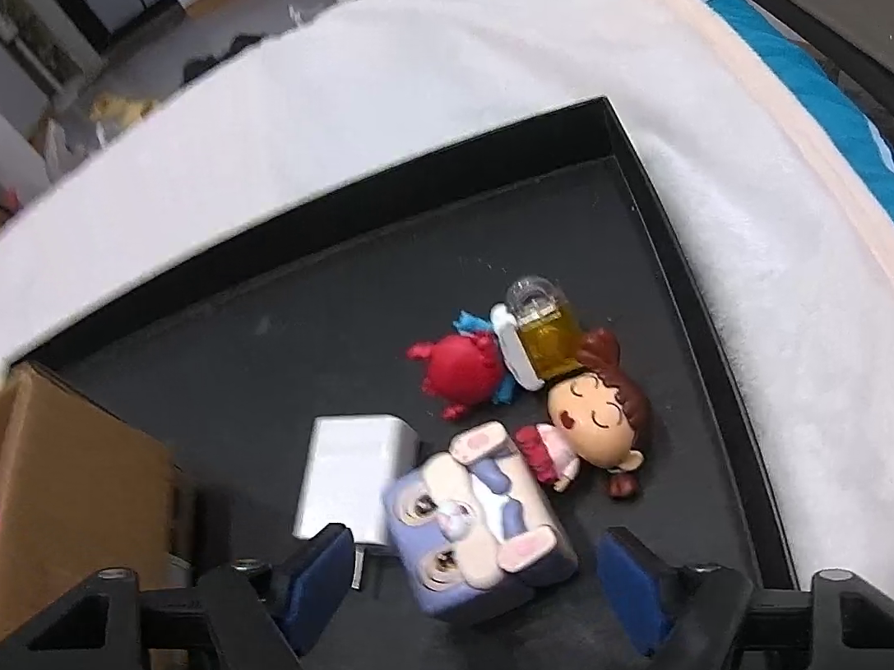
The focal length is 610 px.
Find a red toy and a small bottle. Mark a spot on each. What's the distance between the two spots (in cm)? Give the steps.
Red toy: pixel (465, 364), depth ≈ 20.5 cm
Small bottle: pixel (538, 305), depth ≈ 19.9 cm
Offset in the image plane ≈ 3.1 cm
Depth offset = 20.5 - 19.9 = 0.6 cm
Straight-line distance = sqrt(offset in the image plane^2 + depth offset^2) = sqrt(3.1^2 + 0.6^2) = 3.2 cm
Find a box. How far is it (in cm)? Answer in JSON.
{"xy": [76, 491], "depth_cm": 17.2}
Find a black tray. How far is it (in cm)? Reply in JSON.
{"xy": [291, 324], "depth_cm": 27.6}
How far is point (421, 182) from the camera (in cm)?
26.5
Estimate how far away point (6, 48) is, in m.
1.861
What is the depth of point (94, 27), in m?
2.235
